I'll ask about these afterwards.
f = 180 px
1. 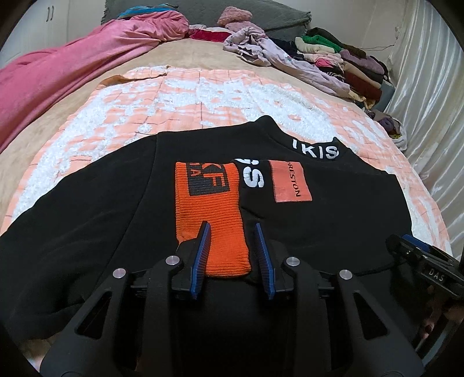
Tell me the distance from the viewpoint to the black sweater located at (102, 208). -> 10.1 centimetres.
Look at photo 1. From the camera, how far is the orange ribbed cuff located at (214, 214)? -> 12.2 centimetres.
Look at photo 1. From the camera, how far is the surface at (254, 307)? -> 8.7 centimetres.
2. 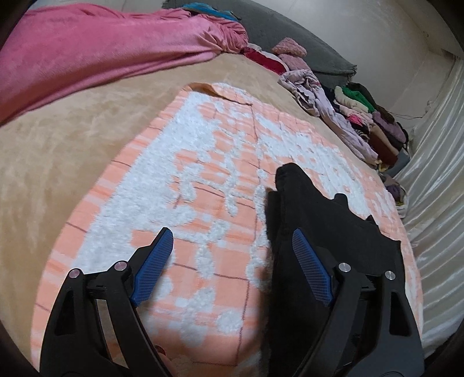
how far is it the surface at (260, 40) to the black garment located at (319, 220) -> 182.4 centimetres.
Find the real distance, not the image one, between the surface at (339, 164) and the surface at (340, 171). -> 3.8 centimetres.
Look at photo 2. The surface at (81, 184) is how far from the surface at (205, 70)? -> 53.1 centimetres.
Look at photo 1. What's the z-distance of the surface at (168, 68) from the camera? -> 38.8 centimetres.
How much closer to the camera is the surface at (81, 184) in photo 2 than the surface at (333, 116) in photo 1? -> 28.2 centimetres.
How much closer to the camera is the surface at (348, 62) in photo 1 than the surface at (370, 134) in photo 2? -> 21.5 centimetres.
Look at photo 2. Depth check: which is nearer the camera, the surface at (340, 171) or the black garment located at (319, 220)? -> The black garment located at (319, 220).
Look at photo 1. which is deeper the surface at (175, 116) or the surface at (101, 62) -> The surface at (101, 62).
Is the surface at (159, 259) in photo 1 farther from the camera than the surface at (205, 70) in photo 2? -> No.
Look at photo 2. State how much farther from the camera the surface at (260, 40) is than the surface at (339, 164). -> 86.8 centimetres.
